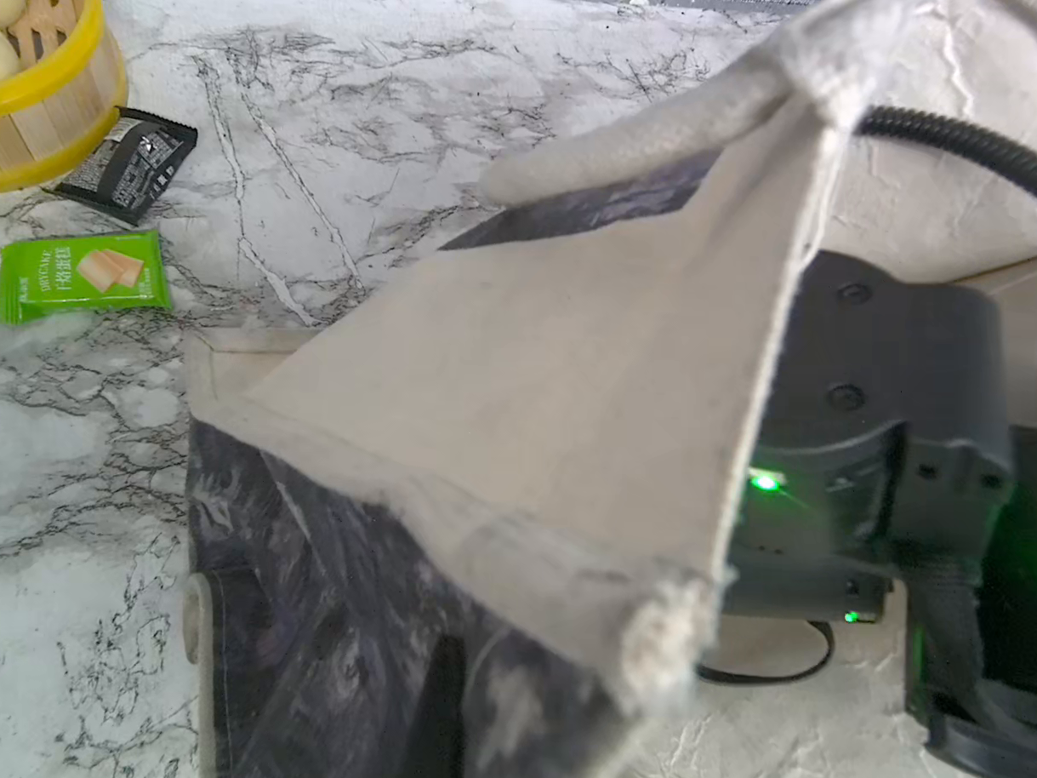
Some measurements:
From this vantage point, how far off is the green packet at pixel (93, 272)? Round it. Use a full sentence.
The green packet at pixel (93, 272) has a depth from the camera of 32 centimetres.
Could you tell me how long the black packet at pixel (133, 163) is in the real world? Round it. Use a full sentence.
The longest measurement of the black packet at pixel (133, 163) is around 7 centimetres.
